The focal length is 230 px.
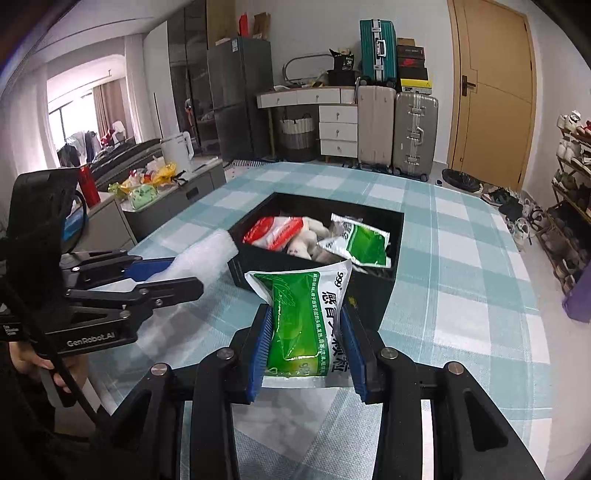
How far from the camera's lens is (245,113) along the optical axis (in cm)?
191.2

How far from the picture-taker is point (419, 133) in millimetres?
1413

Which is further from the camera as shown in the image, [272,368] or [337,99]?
[337,99]

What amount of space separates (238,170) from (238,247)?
2.114 m

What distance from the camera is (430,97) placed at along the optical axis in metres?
1.210

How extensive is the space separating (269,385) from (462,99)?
2.450 meters

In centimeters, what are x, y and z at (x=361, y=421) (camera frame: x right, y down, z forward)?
(4.5, 13.6, 14.5)

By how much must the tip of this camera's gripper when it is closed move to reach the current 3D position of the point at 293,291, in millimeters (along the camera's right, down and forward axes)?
(-8, -17, -3)

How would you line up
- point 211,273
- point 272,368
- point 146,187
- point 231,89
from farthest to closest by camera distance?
point 231,89
point 146,187
point 211,273
point 272,368

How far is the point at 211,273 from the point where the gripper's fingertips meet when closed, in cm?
9.0

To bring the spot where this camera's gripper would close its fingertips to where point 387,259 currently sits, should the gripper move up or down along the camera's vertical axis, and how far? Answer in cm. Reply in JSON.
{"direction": "up", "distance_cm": 3.3}

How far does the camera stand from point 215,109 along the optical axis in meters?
2.000

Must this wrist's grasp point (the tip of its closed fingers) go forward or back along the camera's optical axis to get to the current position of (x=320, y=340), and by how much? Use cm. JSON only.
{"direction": "back", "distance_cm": 2.1}

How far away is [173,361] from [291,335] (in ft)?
0.555

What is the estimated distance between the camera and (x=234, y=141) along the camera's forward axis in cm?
218.0

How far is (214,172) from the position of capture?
1074 millimetres

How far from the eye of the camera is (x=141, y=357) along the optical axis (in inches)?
7.35

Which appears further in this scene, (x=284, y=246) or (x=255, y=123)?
(x=255, y=123)

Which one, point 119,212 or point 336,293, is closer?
point 336,293

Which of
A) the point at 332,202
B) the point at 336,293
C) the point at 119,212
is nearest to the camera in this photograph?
the point at 336,293

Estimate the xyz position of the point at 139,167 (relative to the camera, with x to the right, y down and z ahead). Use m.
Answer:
(-1.337, -0.701, 1.340)

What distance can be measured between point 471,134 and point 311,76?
66.07 inches

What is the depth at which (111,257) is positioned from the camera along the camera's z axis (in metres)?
0.151

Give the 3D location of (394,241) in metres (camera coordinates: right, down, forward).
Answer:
(0.097, -0.016, 0.239)

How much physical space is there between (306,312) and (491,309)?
10.08 inches

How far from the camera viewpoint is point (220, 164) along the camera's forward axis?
1.104 metres

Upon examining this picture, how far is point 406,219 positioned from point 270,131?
7.212ft
